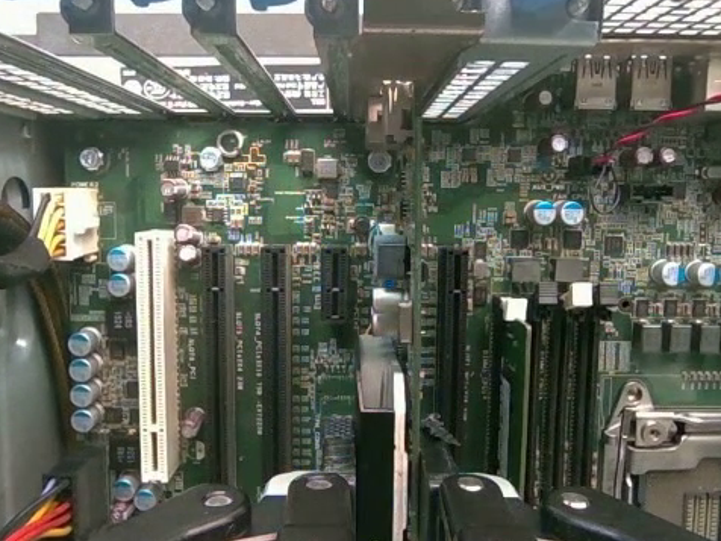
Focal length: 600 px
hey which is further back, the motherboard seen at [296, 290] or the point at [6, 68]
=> motherboard seen at [296, 290]
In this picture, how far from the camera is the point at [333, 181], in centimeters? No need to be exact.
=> 21
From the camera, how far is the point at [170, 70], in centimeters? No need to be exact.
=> 13
